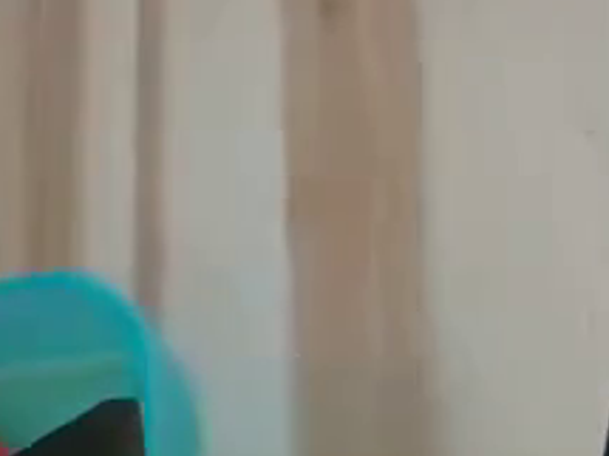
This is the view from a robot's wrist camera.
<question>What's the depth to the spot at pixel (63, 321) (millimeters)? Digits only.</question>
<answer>221</answer>
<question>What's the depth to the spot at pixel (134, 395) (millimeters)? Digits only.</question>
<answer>249</answer>
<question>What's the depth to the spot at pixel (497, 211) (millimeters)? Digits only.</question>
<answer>247</answer>
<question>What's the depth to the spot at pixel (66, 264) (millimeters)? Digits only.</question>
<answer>262</answer>
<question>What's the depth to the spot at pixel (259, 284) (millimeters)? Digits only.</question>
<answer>252</answer>
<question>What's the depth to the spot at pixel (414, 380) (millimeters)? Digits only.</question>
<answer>238</answer>
